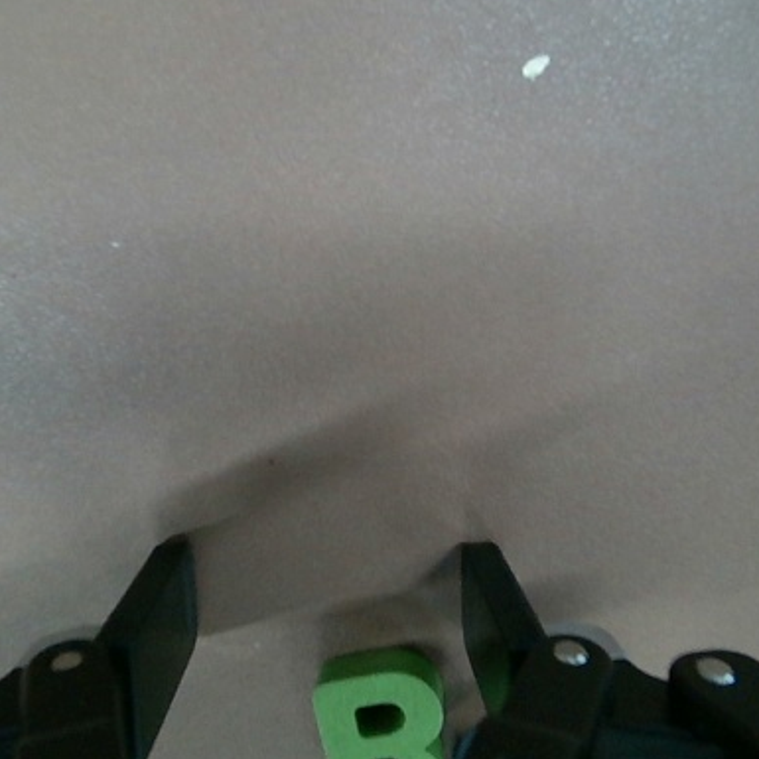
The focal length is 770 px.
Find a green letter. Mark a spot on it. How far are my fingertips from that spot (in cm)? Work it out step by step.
Where the fingertips would meet: pixel (331, 578), depth: about 16.4 cm
Green letter: pixel (379, 700), depth: about 14.9 cm
Ahead = object depth - fingertip depth = 14.9 - 16.4 = -1.5 cm
Right of the fingertips: about 1.0 cm
Down from the fingertips: about 1.9 cm
Straight-line distance = sqrt(ahead^2 + right^2 + down^2) = sqrt((-1.5)^2 + 1.0^2 + 1.9^2) = 2.6 cm
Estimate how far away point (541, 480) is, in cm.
14.8
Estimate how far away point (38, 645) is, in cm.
15.7
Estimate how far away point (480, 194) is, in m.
0.142
